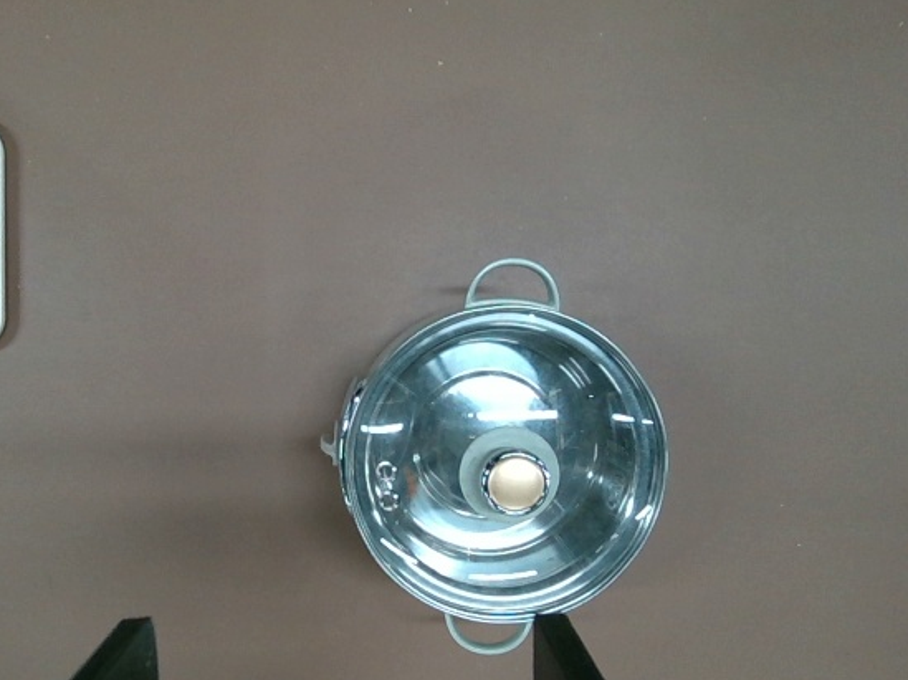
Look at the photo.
L/R offset to the lidded steel pot at x=501, y=464:
9.0 cm right
fingertips to the lidded steel pot at x=501, y=464 along approach axis:
26.5 cm
